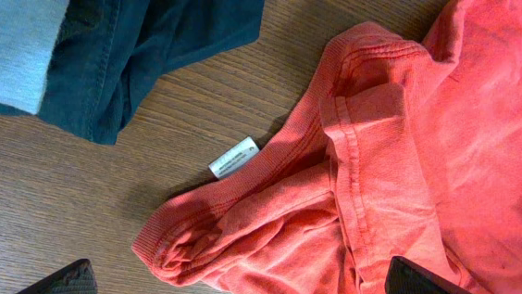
<question>is the small white tag seen at <239, 154> down or up from the dark blue garment seen at <148, 36> in the photo? pick one
A. up
B. down</question>
<answer>B. down</answer>
<question>which way from the dark blue garment seen at <148, 36> is the gripper in the image, left or right?
A. left
B. right</question>
<answer>B. right</answer>
<question>Which is it in the photo: is the light blue-grey fabric seen at <3, 31> up or down from the small white tag seen at <239, 154>?
A. up
B. down</question>
<answer>A. up</answer>
<question>left or right: which way does the dark blue garment seen at <148, 36> go to reach the small white tag seen at <239, 154>?
A. right
B. left</question>
<answer>A. right</answer>
<question>Which direction should the gripper move sideways to line up with the light blue-grey fabric seen at <3, 31>?
A. left
B. right</question>
<answer>A. left</answer>
<question>Look at the dark blue garment seen at <148, 36>. Is the light blue-grey fabric seen at <3, 31> farther from the camera than that, or closer?
A. farther
B. closer</question>
<answer>B. closer</answer>
